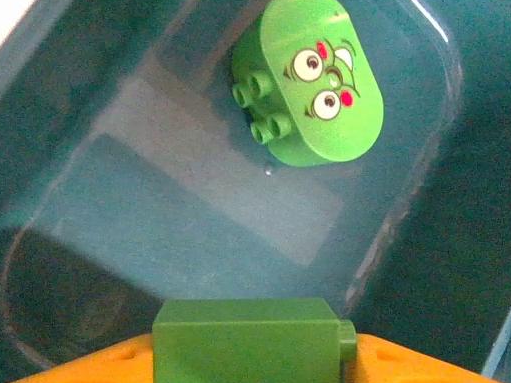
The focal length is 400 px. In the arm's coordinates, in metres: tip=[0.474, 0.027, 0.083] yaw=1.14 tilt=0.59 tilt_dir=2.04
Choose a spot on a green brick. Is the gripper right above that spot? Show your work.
Green brick: at (247, 365)
Going straight down, the gripper lands at: (253, 356)
Error right in the image ~ -0.007 m
Error up in the image ~ 0.004 m
Image right, in the arm's axes = (cos(yaw), sin(yaw)) = (cos(1.14), sin(1.14)) = (0.418, 0.909)
Image up, in the arm's axes = (-sin(yaw), cos(yaw)) = (-0.909, 0.418)
Move = error right * image right + error up * image up = -0.007 * (0.418, 0.909) + 0.004 * (-0.909, 0.418) = (-0.007, -0.005) m
Goal = tip + move = (0.474, 0.027) + (-0.007, -0.005) = (0.467, 0.022) m
Distance to move = sqrt((-0.007)**2 + (-0.005)**2) = 0.009 m
Lined up (within 0.02 m)? 0.009 < 0.02, so yes
